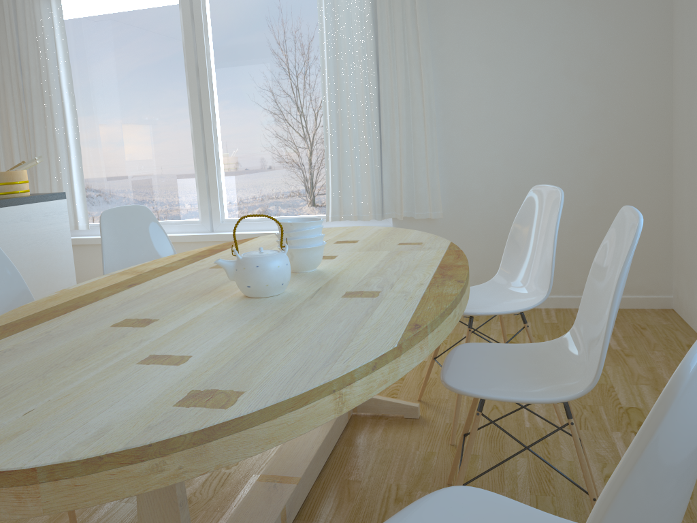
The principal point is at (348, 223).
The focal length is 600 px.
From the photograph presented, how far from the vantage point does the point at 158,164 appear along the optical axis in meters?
4.52

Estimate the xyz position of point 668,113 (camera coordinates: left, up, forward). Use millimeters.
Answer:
(-1881, 646, 3538)

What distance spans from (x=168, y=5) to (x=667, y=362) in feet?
12.7

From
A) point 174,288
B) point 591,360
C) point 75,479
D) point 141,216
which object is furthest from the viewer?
point 141,216

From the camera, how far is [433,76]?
3.84 m

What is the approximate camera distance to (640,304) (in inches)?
146

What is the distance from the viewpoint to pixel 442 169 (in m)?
3.91

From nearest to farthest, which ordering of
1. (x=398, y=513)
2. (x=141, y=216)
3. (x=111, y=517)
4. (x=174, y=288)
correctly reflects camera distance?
(x=398, y=513) → (x=174, y=288) → (x=111, y=517) → (x=141, y=216)

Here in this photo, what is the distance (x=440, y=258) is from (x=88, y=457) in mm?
1323

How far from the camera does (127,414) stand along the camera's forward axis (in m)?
0.88

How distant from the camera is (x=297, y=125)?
421cm

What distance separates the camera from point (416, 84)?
12.5ft

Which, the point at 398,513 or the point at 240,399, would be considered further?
the point at 398,513

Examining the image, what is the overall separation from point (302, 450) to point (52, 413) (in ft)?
4.13

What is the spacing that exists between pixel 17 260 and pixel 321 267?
78.8 inches

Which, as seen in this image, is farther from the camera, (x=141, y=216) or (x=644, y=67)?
(x=644, y=67)

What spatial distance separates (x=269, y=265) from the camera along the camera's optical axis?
4.96 feet

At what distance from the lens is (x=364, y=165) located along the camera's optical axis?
3.91 m

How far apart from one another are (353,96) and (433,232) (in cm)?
103

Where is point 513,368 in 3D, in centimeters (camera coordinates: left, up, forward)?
(-46, -41, 169)

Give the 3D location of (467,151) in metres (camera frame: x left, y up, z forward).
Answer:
(-0.76, 0.46, 3.85)

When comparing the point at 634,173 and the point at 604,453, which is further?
the point at 634,173

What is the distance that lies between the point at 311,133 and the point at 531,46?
1.53 metres
